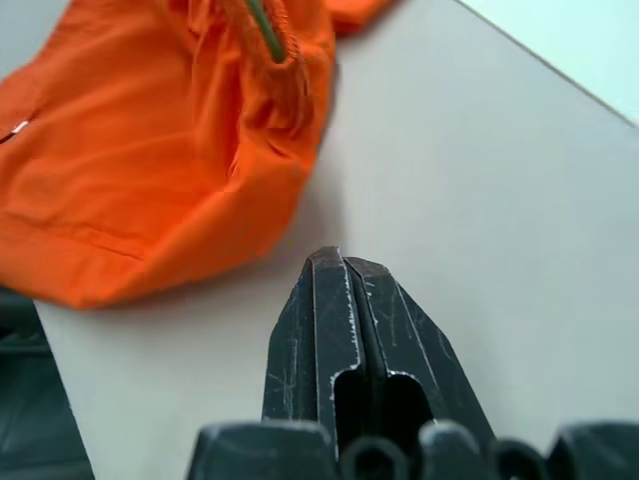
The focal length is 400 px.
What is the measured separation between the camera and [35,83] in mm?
273

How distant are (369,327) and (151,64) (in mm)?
282

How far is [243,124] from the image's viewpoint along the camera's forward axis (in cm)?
17.7

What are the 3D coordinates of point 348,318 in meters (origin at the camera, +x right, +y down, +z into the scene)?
(0.005, 0.013, 0.063)

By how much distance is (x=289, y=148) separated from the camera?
185 mm

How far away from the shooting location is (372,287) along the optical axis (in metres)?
0.070

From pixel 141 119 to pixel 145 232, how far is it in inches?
3.49

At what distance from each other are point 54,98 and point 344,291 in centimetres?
28.5

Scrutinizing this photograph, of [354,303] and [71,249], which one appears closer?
[354,303]

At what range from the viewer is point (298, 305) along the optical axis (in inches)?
2.68

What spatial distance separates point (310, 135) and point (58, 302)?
0.493ft

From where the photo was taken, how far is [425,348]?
6.2 cm

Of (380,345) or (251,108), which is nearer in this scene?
(380,345)

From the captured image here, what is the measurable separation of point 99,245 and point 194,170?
0.216 ft

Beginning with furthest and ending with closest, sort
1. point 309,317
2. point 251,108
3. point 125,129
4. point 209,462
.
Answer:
1. point 125,129
2. point 251,108
3. point 309,317
4. point 209,462

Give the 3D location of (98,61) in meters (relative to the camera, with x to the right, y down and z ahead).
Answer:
(-0.153, -0.123, 0.276)

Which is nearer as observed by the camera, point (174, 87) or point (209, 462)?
point (209, 462)

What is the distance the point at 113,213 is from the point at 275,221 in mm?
103

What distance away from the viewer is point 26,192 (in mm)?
224

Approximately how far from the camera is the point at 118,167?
0.232m

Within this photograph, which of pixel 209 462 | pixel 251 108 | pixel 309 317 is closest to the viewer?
pixel 209 462

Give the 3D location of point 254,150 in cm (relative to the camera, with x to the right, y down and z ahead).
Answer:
(-2.5, -3.5, 16.1)

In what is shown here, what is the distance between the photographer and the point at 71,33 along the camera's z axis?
0.971 ft
